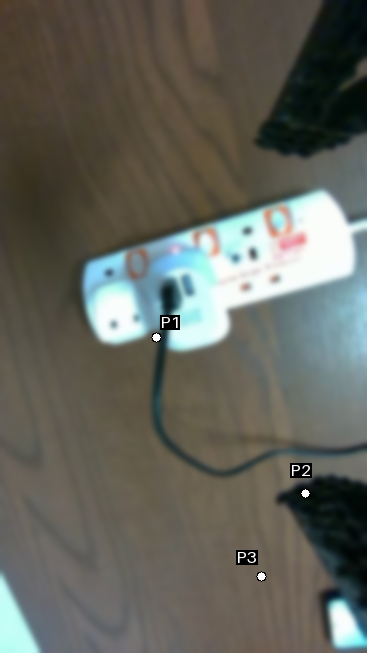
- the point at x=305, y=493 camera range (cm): 9.1
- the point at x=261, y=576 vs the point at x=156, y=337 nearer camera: point at x=156, y=337
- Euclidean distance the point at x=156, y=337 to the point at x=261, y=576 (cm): 28.9
